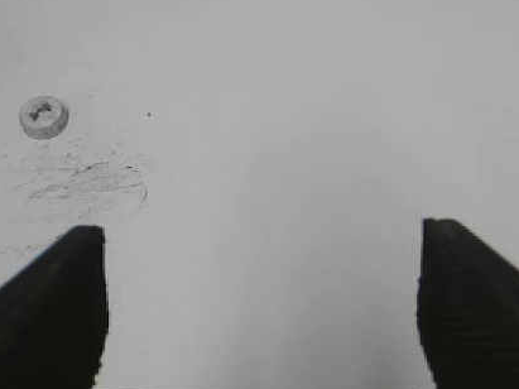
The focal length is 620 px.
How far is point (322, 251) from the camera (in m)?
0.38
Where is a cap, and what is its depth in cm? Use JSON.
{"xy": [43, 116], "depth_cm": 41.8}
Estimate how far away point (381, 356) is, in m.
0.34
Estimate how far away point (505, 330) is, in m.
0.08
